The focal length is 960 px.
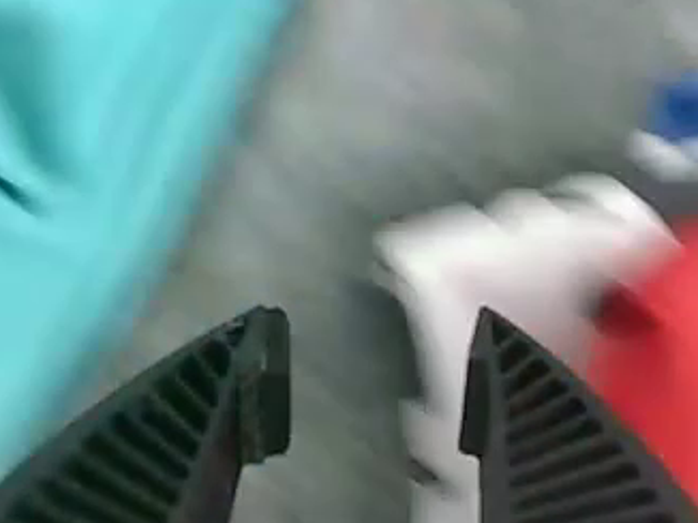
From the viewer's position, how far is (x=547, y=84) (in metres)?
0.226

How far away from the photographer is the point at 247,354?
0.399 ft

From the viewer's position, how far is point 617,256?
0.180 m

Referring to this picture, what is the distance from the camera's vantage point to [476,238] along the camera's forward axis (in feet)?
0.581

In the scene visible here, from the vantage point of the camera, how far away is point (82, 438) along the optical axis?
0.102 metres

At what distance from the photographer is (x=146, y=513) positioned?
0.095m

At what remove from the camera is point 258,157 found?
0.674ft

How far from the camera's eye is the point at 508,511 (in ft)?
0.314

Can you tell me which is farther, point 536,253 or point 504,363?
point 536,253

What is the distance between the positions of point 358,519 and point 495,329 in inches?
3.88

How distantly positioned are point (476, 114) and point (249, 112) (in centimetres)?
5.3

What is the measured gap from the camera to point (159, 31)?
0.193 metres

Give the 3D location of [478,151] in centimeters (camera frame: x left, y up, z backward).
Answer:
(-3.0, 2.5, -22.1)

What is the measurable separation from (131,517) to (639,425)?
8.2 centimetres

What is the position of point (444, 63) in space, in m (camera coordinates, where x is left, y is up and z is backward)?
(-0.022, 0.045, -0.218)

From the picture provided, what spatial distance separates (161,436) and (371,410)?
0.111m

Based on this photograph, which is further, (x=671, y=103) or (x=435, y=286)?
(x=671, y=103)

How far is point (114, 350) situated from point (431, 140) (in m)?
0.082

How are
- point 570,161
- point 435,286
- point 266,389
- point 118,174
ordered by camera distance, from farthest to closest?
point 570,161
point 118,174
point 435,286
point 266,389

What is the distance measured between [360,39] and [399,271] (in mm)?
64

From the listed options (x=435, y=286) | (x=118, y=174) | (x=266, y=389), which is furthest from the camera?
(x=118, y=174)

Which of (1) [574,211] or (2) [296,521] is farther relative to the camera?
(2) [296,521]

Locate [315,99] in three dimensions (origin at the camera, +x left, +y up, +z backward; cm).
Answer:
(0.7, 3.5, -20.9)
